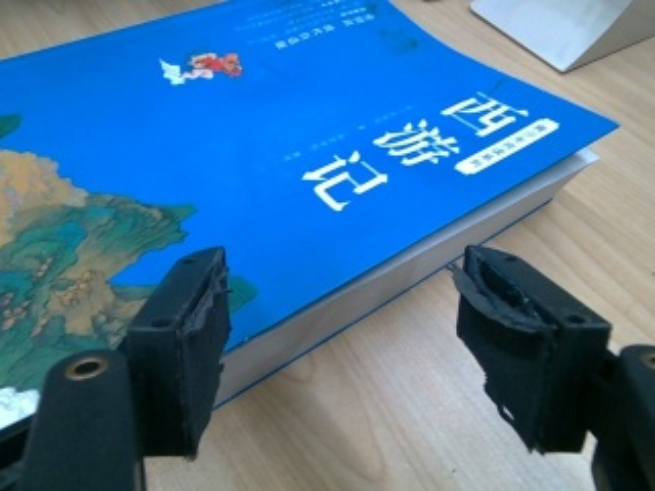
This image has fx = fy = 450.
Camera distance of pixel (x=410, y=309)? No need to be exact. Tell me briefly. Depth: 17 cm.
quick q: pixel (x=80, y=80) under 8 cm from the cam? no
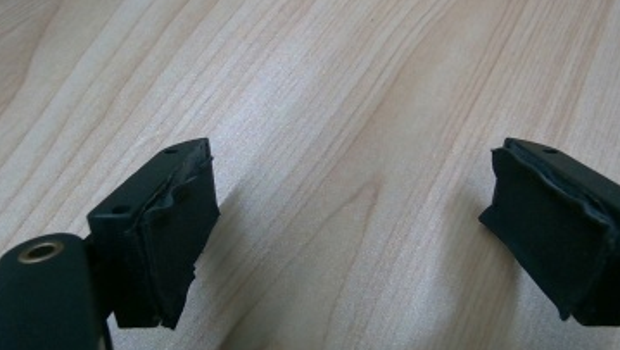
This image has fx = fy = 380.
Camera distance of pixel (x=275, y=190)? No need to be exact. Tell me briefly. Depth: 11 cm.
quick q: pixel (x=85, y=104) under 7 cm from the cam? no
